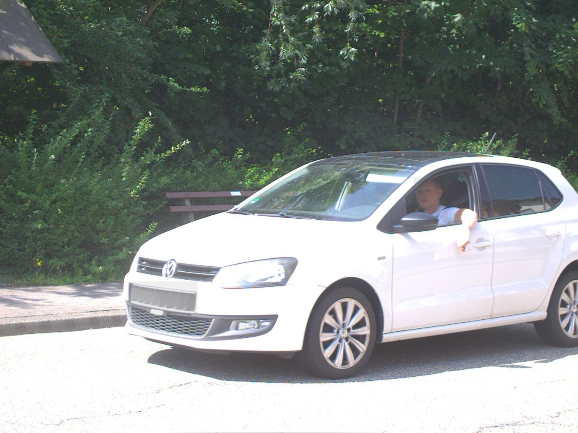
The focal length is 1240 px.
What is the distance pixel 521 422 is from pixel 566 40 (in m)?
11.2

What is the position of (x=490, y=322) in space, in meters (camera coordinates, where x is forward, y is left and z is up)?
(8.58, -1.39, -0.73)

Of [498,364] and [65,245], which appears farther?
[65,245]

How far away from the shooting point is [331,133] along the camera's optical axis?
59.5 ft

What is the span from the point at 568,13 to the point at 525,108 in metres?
1.62

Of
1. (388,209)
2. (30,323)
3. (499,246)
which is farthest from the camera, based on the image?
(388,209)

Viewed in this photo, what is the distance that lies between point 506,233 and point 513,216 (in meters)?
0.31

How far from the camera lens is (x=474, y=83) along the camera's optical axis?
18901 millimetres

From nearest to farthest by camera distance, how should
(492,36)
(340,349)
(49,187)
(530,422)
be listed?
(530,422)
(340,349)
(49,187)
(492,36)

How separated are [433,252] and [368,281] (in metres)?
0.62

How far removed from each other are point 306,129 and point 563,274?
9770mm

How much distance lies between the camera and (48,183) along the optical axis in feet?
37.8

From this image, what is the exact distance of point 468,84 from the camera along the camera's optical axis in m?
18.6

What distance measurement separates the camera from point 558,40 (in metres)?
17.7

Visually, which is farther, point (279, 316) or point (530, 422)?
point (279, 316)

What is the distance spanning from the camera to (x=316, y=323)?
777cm

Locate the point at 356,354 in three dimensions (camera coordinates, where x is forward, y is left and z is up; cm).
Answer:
(796, -43, -88)

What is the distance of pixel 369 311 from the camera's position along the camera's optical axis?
7732 mm

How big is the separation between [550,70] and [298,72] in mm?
3893

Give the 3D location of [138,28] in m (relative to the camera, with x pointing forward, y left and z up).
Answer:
(15.64, 1.91, 2.36)

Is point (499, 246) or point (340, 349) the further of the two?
point (499, 246)

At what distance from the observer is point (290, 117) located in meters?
18.0

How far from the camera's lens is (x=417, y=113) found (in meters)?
19.7
